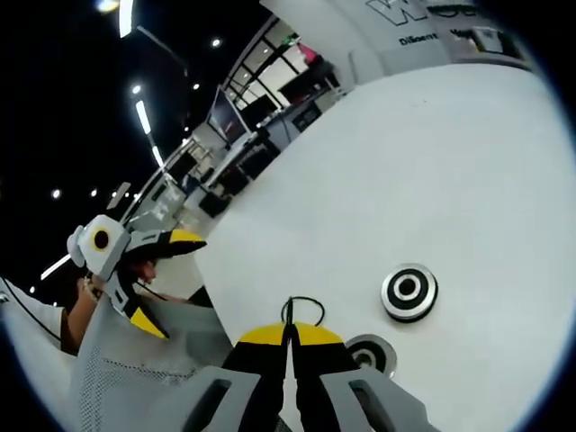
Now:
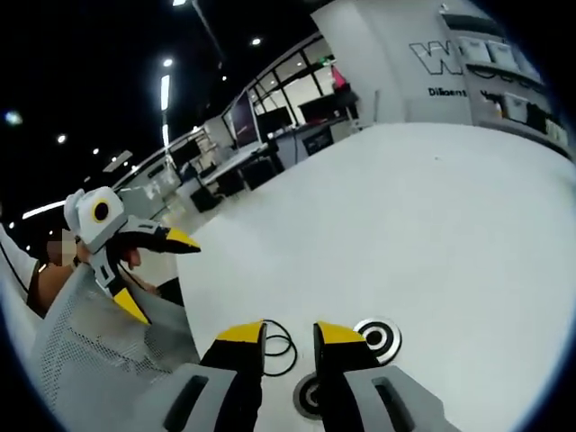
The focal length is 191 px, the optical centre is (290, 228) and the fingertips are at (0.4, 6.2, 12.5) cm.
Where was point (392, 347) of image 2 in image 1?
[429, 294]
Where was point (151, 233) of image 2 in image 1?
[155, 242]
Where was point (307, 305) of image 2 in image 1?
[333, 272]
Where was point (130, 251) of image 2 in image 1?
[143, 266]
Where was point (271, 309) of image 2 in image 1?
[298, 285]
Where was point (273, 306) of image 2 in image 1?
[301, 283]
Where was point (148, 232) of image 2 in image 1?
[152, 242]
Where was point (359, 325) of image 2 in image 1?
[388, 278]
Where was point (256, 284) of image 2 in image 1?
[278, 266]
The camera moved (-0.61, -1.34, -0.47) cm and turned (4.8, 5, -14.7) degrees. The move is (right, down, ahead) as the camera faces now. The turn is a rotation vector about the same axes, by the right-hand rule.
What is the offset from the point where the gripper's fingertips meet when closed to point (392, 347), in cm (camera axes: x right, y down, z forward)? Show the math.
Match in image 1: (429, 294)
Lens distortion: too large to triangulate
Estimated depth ≈ 10.5 cm
Right of the camera ≈ 7.5 cm
Down from the camera ≈ 8.7 cm
From the fingertips = (right, down, depth) - fingertips = (7.5, 8.7, 10.5) - (0.4, 6.2, 12.5) = (7.1, 2.5, -2.0) cm
Between the fingers? no
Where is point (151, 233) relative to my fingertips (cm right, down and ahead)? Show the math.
Match in image 1: (155, 242)
Lens distortion: too large to triangulate
Estimated depth ≈ 19.3 cm
Right of the camera ≈ -17.4 cm
Down from the camera ≈ 0.6 cm
From the fingertips = (right, down, depth) - fingertips = (-17.4, 0.6, 19.3) - (0.4, 6.2, 12.5) = (-17.8, -5.6, 6.8) cm
Between the fingers? no
